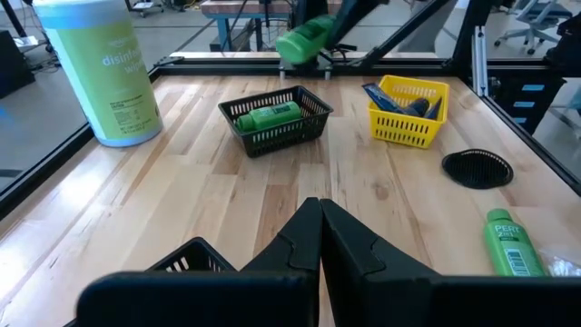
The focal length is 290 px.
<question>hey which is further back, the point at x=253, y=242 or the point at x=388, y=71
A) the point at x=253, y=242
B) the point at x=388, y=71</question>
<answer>B</answer>
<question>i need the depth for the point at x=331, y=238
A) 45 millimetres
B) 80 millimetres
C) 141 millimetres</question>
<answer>B</answer>
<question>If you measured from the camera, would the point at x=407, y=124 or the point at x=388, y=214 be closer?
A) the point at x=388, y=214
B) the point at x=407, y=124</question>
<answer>A</answer>
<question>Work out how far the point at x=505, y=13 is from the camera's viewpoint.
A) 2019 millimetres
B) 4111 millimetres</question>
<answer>B</answer>
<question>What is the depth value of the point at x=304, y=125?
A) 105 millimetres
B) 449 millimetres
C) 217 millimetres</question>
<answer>B</answer>
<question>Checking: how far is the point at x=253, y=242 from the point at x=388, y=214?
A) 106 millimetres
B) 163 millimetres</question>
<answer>B</answer>
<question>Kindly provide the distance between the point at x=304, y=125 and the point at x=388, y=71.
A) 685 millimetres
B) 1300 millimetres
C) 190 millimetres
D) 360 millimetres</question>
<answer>D</answer>
